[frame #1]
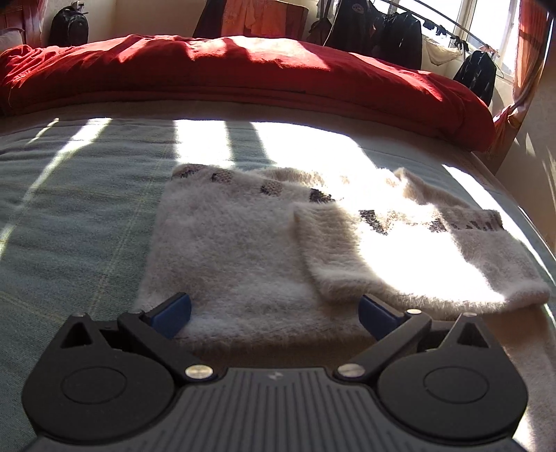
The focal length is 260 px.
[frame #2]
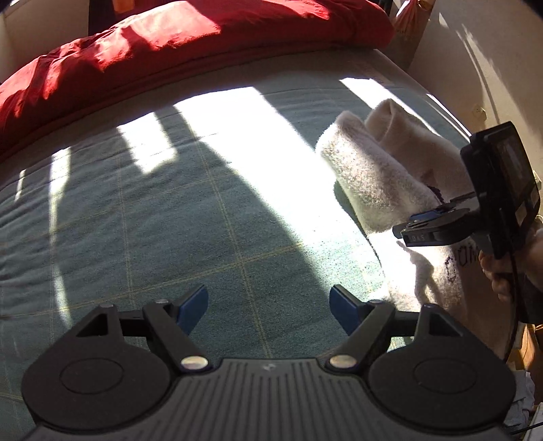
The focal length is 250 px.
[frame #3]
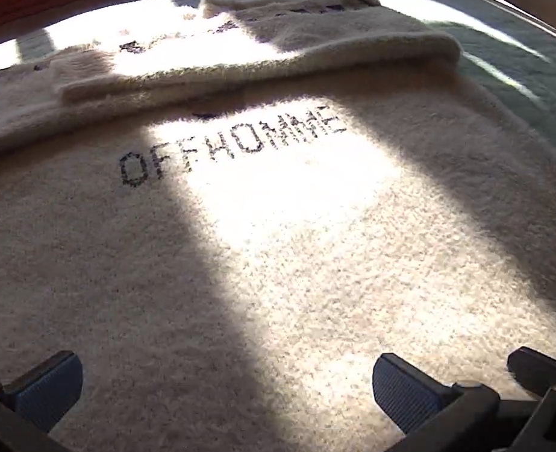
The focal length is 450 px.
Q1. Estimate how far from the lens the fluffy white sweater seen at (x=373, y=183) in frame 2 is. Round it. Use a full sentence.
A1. The fluffy white sweater seen at (x=373, y=183) in frame 2 sits 12 in from the camera.

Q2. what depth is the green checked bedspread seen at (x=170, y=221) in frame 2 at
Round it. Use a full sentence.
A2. The distance from the camera to the green checked bedspread seen at (x=170, y=221) in frame 2 is 14 in.

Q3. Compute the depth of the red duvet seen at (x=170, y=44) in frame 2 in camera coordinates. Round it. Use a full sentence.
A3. The red duvet seen at (x=170, y=44) in frame 2 is at a depth of 19 in.

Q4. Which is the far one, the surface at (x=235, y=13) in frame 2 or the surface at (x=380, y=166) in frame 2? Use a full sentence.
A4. Comparing how far the surface at (x=235, y=13) in frame 2 and the surface at (x=380, y=166) in frame 2 are from the camera, the farther is the surface at (x=235, y=13) in frame 2.

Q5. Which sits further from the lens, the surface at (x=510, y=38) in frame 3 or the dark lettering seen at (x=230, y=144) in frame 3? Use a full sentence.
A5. Out of the dark lettering seen at (x=230, y=144) in frame 3 and the surface at (x=510, y=38) in frame 3, the one further from the camera is the surface at (x=510, y=38) in frame 3.

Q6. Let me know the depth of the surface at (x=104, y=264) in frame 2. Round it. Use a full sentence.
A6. The distance between the lens and the surface at (x=104, y=264) in frame 2 is 12 in.

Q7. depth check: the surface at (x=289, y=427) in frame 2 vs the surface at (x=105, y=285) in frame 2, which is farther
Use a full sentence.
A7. When the surface at (x=289, y=427) in frame 2 and the surface at (x=105, y=285) in frame 2 are compared by camera distance, the farther is the surface at (x=105, y=285) in frame 2.

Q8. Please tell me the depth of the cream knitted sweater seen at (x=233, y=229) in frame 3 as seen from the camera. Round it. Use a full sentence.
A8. The camera sees the cream knitted sweater seen at (x=233, y=229) in frame 3 at a depth of 9 in.

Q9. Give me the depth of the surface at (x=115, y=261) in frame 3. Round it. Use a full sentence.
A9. From where the picture was taken, the surface at (x=115, y=261) in frame 3 is about 9 in away.

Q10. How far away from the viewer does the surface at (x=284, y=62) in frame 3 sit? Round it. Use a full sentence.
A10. The surface at (x=284, y=62) in frame 3 has a depth from the camera of 13 in.

